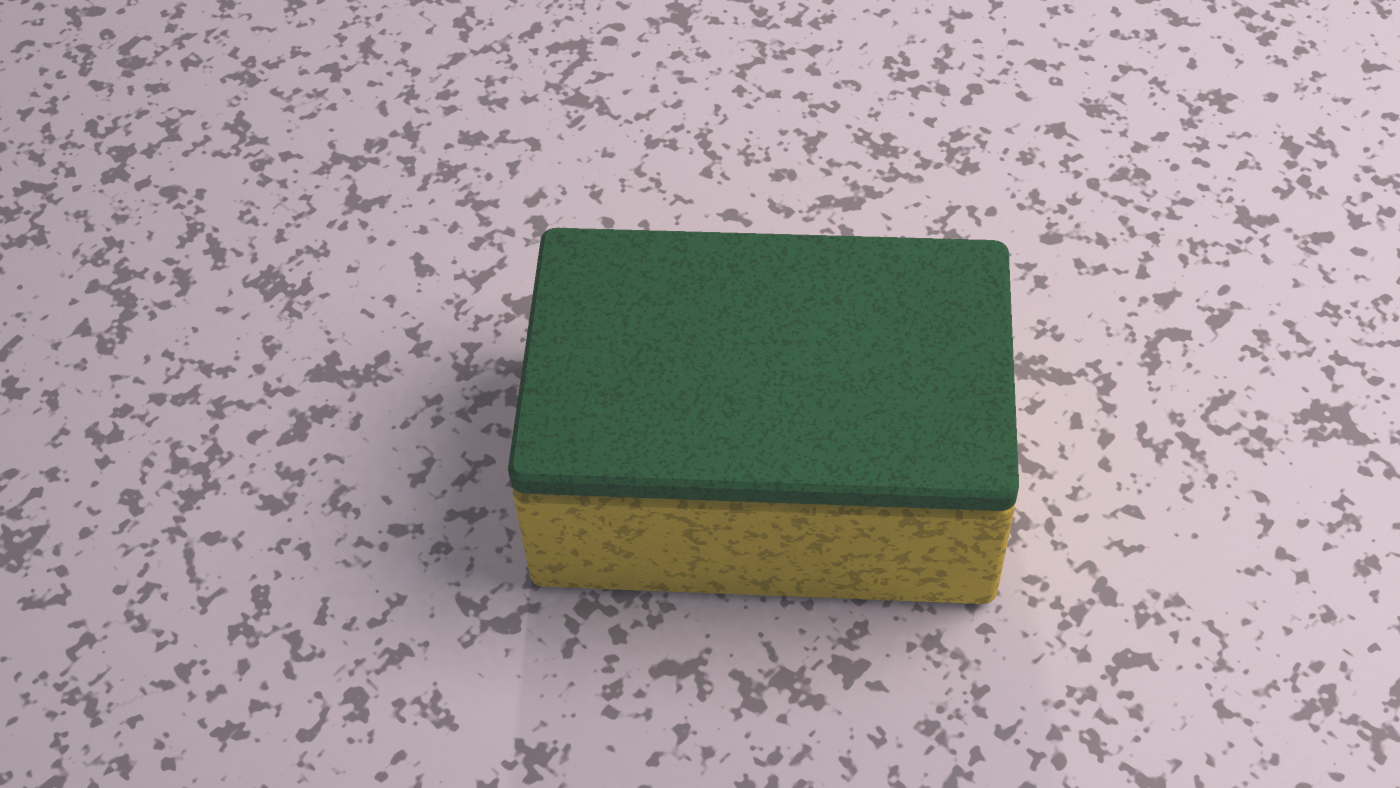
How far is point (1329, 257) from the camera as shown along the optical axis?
39.6 cm

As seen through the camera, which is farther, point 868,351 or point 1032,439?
point 1032,439

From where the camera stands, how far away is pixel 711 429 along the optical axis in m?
0.33

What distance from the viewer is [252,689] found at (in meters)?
0.34

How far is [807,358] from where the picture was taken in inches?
13.21

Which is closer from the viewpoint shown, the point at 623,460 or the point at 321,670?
the point at 623,460

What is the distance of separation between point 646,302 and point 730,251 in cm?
1.9

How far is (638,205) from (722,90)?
0.04 meters

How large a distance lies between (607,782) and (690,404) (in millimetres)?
69

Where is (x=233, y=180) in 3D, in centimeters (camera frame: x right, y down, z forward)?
(-10.4, -4.8, 41.8)

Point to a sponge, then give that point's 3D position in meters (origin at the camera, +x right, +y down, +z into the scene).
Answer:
(768, 415), at (0.012, 0.004, 0.329)

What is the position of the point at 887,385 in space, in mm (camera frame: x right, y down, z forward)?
(33, -2, 332)

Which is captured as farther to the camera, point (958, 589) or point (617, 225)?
point (617, 225)

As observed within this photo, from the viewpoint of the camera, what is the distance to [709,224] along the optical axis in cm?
40.7

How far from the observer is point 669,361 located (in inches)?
13.23

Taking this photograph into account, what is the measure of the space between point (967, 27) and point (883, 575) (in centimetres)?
15.7

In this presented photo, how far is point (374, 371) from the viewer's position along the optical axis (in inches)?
15.21

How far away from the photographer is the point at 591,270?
0.35 m
